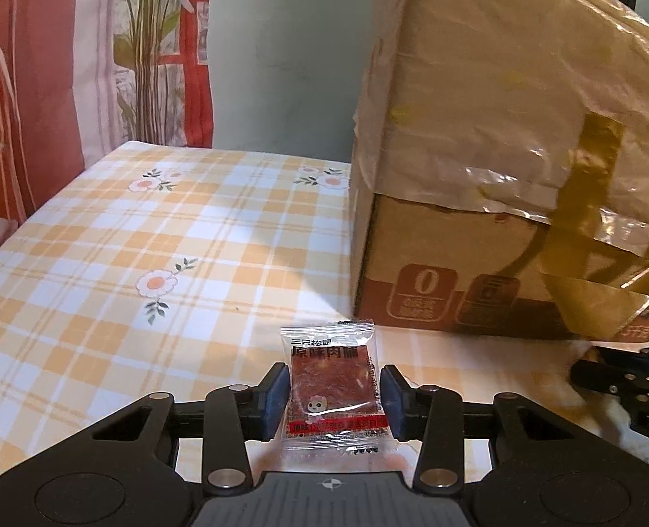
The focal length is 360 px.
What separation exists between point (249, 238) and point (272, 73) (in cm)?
100.3

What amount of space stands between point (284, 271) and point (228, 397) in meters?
0.17

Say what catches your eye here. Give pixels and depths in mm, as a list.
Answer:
- checked tablecloth (124, 259): 255 mm
- cardboard box (485, 177): 158 mm

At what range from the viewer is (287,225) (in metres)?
0.31

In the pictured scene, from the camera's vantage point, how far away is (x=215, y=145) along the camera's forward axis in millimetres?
1086

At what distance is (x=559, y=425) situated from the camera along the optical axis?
6.7 cm

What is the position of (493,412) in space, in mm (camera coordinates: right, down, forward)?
(45, 39, 82)

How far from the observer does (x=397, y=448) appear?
15.3 centimetres

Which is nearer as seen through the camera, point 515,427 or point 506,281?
point 515,427

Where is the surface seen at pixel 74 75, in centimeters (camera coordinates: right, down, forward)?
(-33.2, -25.7, 34.4)

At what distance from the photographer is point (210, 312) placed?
8.77 inches

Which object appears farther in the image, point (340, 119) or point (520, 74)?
point (340, 119)

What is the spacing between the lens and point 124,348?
0.623ft

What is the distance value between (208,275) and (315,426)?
0.502 feet

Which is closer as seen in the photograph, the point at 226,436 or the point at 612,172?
the point at 226,436

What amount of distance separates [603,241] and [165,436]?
0.23m

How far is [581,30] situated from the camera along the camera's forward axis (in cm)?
10.4

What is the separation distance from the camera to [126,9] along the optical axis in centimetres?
38.5
